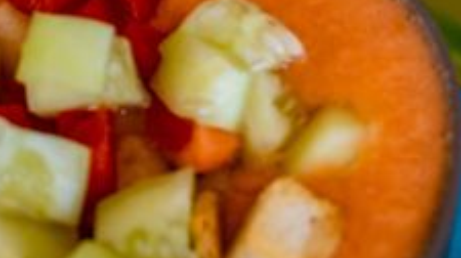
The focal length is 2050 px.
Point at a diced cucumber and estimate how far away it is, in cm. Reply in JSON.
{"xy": [242, 31], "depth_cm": 42.7}
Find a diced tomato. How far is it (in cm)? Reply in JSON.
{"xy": [97, 146], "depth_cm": 41.2}
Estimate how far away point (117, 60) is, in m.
0.422
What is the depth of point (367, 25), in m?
0.436
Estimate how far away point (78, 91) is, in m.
0.416
